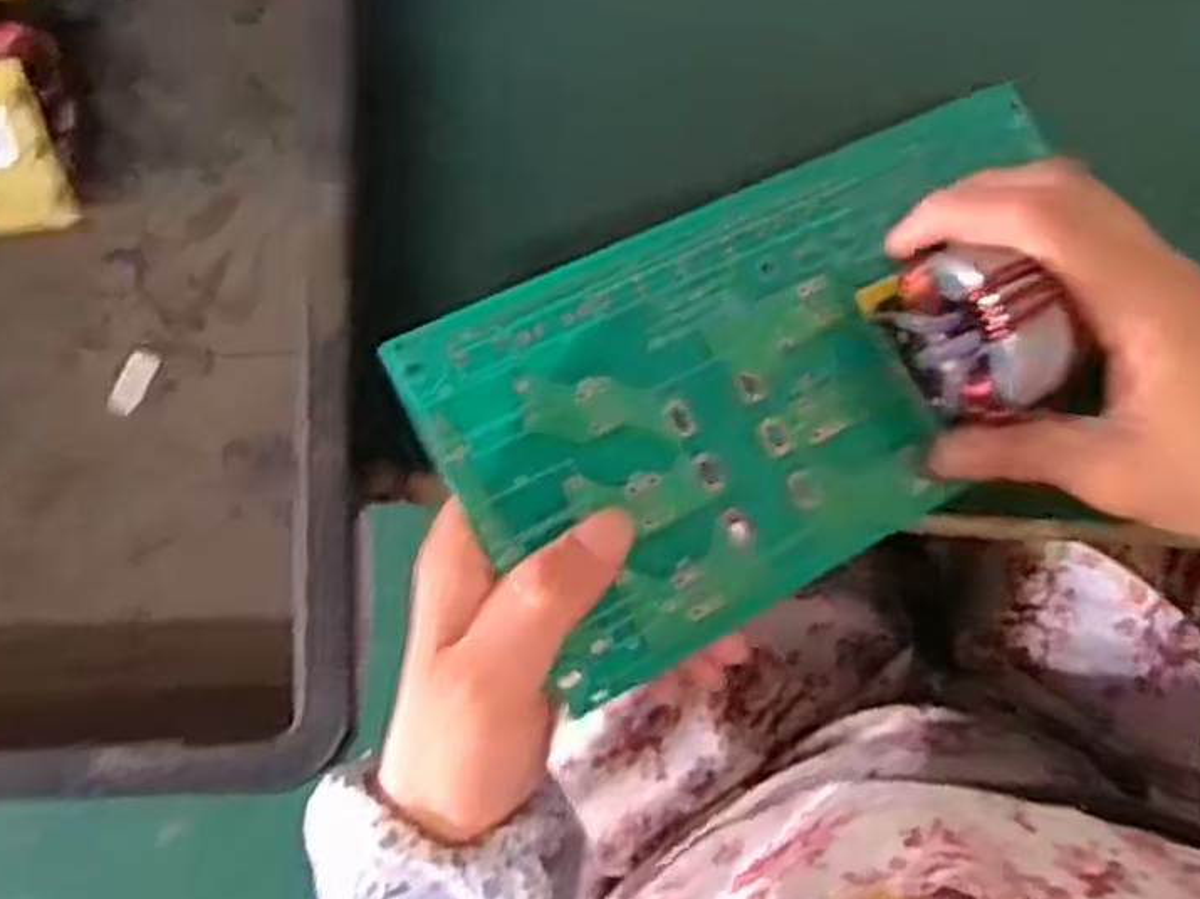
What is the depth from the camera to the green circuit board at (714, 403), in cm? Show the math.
Edges: (420, 446), (1050, 148)
True size parallel to the image plane ≈ 21.2 cm
Size in the image = √((1050 - 420)² + (446 - 148)²) = 697 px
Focal length ≈ 1160 px
Depth = focal length × true size / size in the image = 1160 × 21.2 / 697 = 35.3 cm
